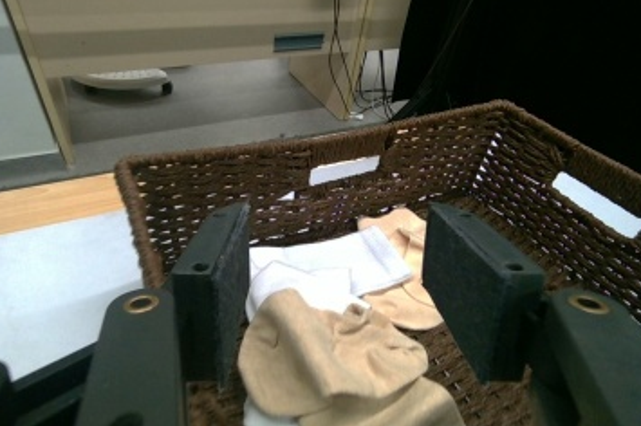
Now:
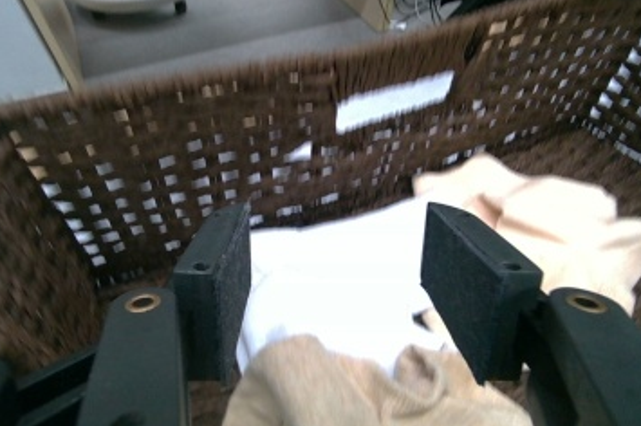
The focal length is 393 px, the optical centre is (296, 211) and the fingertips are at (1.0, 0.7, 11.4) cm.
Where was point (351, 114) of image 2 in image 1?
[318, 176]
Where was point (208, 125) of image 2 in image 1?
[237, 177]
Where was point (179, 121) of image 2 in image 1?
[222, 174]
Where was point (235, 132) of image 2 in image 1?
[251, 182]
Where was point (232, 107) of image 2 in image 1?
[252, 167]
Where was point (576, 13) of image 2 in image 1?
[448, 126]
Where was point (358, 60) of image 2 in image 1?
[323, 144]
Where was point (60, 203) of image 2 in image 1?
[148, 216]
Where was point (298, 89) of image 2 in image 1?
[289, 159]
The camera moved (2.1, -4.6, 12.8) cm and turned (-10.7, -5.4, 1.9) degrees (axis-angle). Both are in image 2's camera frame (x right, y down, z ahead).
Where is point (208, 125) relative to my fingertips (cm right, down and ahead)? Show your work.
Same point in image 1: (237, 177)
Lens distortion: small
Corrected for the turn = (237, 177) rotated by (10.7, 5.4, -1.9) degrees = (271, 103)
Disparity in x = 271 - 208 = 63 px
Pixels from centre = 271 - 296 = -25 px
Depth = (focal length × move right - pixels from centre × move ahead) / disparity = (393 × 2.1 - (-25) × 12.8) / 63 = (825.3 - (-320)) / 63 = 1145.3 / 63 = 18.2 cm
Right of the camera = (x - centre x) × depth / focal length = (208 - 296) × 18.2 / 393 = -4.1 cm
Down from the camera = (y - centre y) × depth / focal length = (125 - 211) × 18.2 / 393 = -4.0 cm
From the fingertips = (right, down, depth) - fingertips = (-4.1, -4.0, 18.2) - (1.0, 0.7, 11.4) = (-5.1, -4.7, 6.8) cm
Is that point where the fingertips would close? no
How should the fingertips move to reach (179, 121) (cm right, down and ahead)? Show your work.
Same point in image 1: (222, 174)
Lens distortion: small
Corrected for the turn = (222, 174) rotated by (10.7, 5.4, -1.9) degrees = (256, 101)
Disparity in x = 256 - 179 = 77 px
Pixels from centre = 256 - 296 = -40 px
Depth = (focal length × move right - pixels from centre × move ahead) / disparity = (393 × 2.1 - (-40) × 12.8) / 77 = (825.3 - (-512)) / 77 = 1337.3 / 77 = 17.4 cm
Right of the camera = (x - centre x) × depth / focal length = (179 - 296) × 17.4 / 393 = -5.2 cm
Down from the camera = (y - centre y) × depth / focal length = (121 - 211) × 17.4 / 393 = -4.0 cm
From the fingertips = (right, down, depth) - fingertips = (-5.2, -4.0, 17.4) - (1.0, 0.7, 11.4) = (-6.2, -4.7, 6.0) cm
Is that point where the fingertips would close? no
